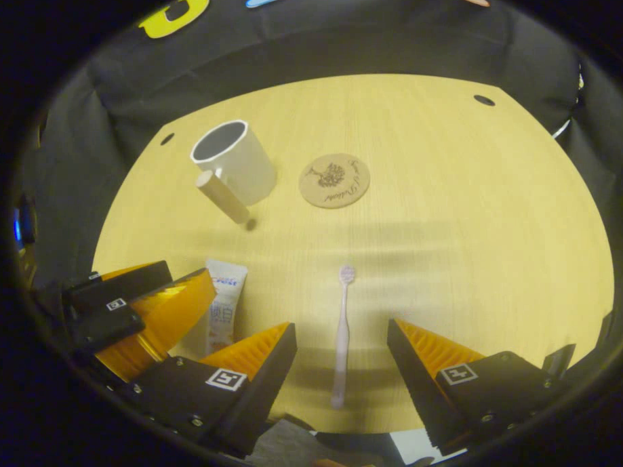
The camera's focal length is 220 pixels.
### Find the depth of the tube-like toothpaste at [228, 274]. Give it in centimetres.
approximately 22.4 centimetres

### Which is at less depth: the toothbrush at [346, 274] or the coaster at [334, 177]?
the toothbrush

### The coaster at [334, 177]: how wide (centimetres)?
approximately 9.1 centimetres

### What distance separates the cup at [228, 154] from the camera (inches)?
approximately 7.4 inches

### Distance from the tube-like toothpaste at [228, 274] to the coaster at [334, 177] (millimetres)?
approximately 187 millimetres

